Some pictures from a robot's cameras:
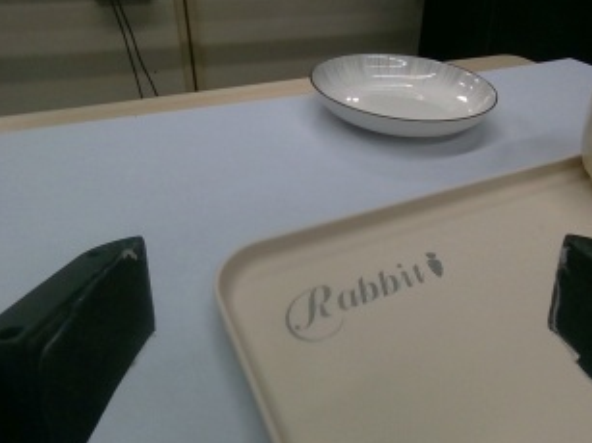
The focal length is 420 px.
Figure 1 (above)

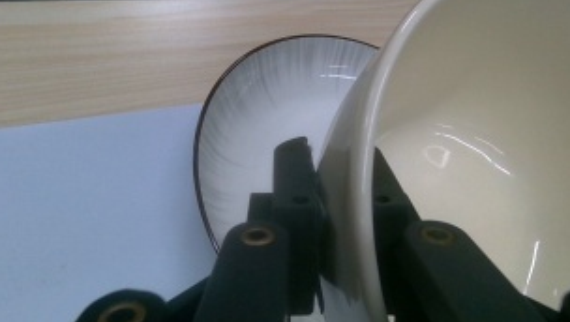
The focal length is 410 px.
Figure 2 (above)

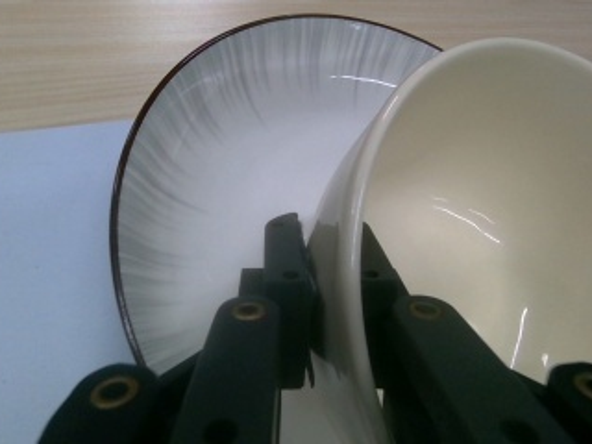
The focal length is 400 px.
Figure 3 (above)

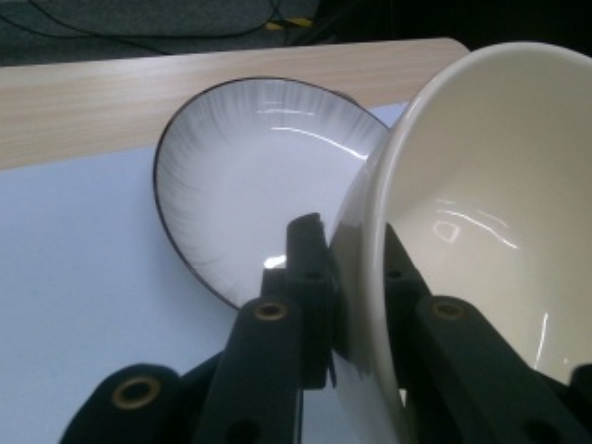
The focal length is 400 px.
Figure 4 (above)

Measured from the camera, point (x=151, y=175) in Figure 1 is 32.2 centimetres away.
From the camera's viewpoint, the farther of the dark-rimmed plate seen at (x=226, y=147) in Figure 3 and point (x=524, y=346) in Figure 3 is the dark-rimmed plate seen at (x=226, y=147) in Figure 3.
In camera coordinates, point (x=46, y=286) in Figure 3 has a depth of 11.8 centimetres.
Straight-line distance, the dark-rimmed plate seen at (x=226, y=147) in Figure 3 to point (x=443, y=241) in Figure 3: 8.2 centimetres.
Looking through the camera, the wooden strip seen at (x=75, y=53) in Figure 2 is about 24.1 centimetres away.
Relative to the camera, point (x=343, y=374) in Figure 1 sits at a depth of 18.8 centimetres.
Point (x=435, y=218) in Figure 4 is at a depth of 12.8 centimetres.
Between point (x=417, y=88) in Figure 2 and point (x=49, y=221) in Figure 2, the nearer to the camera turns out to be point (x=417, y=88) in Figure 2.
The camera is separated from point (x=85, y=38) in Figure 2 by 24.8 centimetres.
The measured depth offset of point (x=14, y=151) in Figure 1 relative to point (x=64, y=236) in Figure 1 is 8.3 centimetres.
